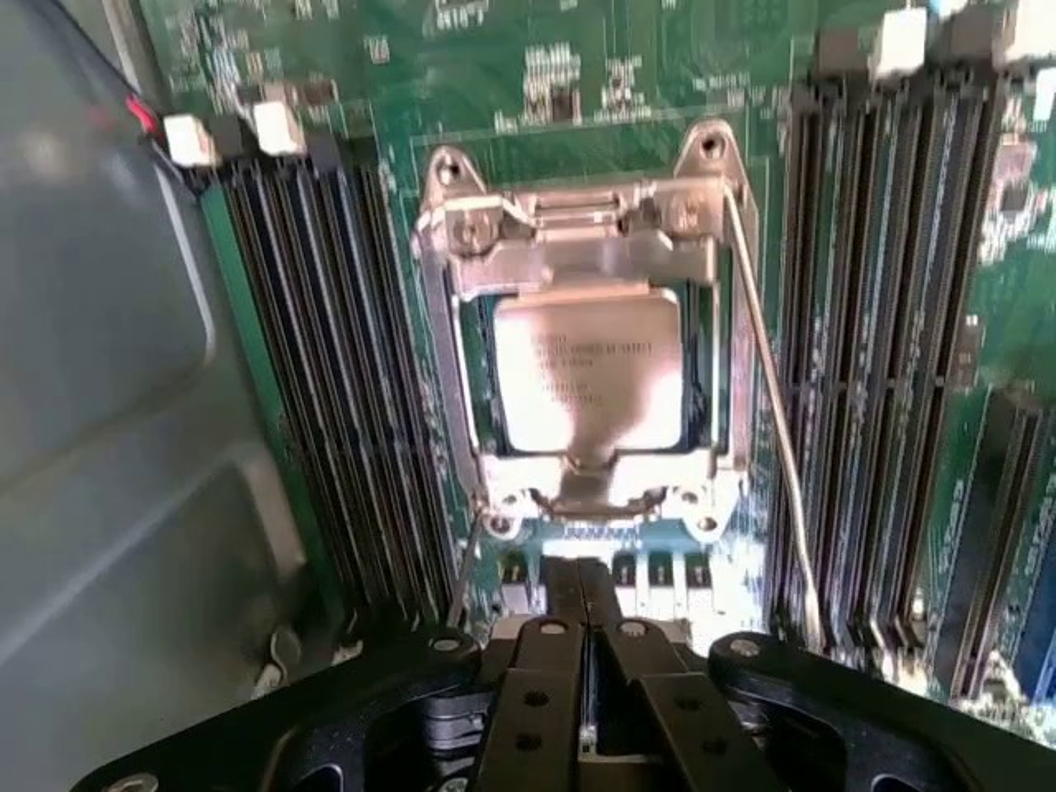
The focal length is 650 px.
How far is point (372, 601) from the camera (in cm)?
20.3
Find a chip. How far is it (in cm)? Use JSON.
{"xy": [586, 365], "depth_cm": 15.3}
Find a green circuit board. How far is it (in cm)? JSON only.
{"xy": [660, 68], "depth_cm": 13.1}
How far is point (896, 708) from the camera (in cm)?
8.5
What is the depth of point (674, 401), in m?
0.155
